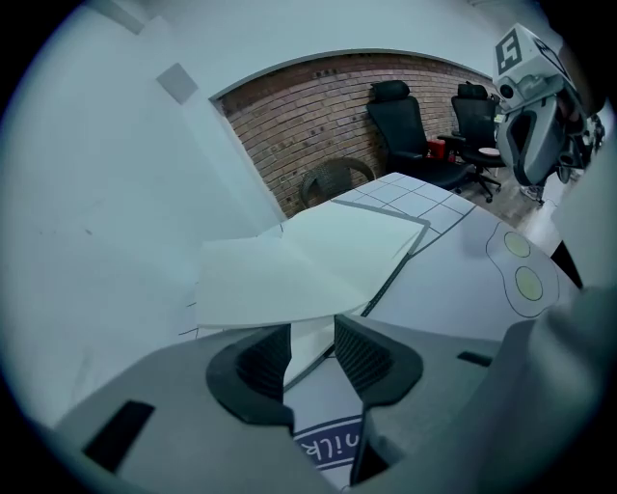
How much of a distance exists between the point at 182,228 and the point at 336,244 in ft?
1.488

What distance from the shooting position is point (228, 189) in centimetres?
83.7

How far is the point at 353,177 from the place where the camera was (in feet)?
3.655

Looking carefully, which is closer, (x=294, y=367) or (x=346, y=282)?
(x=294, y=367)

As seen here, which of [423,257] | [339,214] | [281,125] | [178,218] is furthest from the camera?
[281,125]

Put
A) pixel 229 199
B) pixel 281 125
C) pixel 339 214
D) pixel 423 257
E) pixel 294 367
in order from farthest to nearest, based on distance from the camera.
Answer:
1. pixel 281 125
2. pixel 229 199
3. pixel 339 214
4. pixel 423 257
5. pixel 294 367

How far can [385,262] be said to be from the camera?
0.566 ft

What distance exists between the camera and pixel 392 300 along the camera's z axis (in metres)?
0.138

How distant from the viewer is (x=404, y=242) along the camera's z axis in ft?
0.596

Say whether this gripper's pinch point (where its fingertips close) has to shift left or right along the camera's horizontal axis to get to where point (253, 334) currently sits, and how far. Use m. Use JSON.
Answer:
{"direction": "left", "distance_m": 0.039}

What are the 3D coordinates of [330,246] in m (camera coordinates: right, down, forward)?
(0.032, 0.001, 0.231)

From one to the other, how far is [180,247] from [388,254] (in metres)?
0.487

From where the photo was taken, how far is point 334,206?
1.046 feet

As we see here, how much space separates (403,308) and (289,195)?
124.3 cm

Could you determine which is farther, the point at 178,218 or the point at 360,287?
the point at 178,218

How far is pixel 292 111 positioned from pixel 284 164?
0.415 metres

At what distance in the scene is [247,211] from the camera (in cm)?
97.2

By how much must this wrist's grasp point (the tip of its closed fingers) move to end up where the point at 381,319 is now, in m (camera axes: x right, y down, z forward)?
(0.063, 0.021, 0.019)

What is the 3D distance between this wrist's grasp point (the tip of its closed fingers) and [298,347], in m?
0.064

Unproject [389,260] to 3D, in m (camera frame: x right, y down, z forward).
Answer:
(0.101, 0.019, 0.171)

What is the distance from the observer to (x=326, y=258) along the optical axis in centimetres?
21.6

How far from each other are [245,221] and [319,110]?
1.007 meters

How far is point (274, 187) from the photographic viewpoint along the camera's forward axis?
1158 millimetres

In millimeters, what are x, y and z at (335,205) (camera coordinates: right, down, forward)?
(56, -90, 321)

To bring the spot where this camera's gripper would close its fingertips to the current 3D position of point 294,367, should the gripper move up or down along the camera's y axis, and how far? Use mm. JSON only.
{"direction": "down", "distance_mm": 69}

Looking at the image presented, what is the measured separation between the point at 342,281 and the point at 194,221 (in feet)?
1.719

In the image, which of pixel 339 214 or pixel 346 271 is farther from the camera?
pixel 339 214
